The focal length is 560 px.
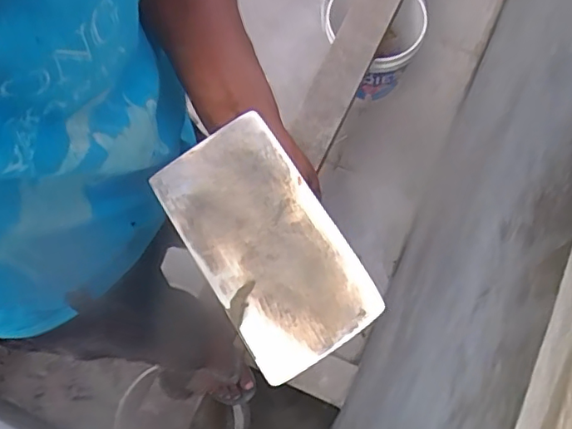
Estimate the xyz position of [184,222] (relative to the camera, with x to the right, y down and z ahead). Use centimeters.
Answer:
(-6.6, 0.5, 36.6)

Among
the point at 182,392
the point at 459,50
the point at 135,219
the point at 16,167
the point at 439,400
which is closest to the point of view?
the point at 16,167

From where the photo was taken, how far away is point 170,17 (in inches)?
17.16

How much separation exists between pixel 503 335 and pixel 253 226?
163 mm

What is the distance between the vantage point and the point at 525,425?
0.175 meters

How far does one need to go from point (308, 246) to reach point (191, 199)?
0.275 feet

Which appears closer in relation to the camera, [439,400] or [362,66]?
[439,400]

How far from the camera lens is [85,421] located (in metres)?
1.600

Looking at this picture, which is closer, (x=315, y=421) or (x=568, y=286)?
(x=568, y=286)

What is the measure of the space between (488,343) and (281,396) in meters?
1.219

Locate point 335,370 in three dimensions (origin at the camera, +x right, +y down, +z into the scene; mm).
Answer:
(129, 407, 1454)

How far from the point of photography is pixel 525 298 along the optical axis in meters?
0.295

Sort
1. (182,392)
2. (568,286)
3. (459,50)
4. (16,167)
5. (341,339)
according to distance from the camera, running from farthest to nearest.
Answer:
(459,50) > (182,392) > (341,339) > (16,167) > (568,286)

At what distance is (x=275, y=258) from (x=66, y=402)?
1.486 m

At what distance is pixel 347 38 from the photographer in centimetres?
149.4

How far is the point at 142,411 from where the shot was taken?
4.117ft

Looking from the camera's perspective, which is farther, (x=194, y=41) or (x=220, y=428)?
(x=220, y=428)

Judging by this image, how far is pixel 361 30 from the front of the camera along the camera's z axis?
4.847 feet

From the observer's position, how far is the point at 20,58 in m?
0.248

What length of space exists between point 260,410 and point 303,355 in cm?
124.7

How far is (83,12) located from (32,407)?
1558mm

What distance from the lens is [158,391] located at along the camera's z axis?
4.155ft

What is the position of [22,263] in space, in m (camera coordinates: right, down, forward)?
(-0.172, 0.032, 0.372)
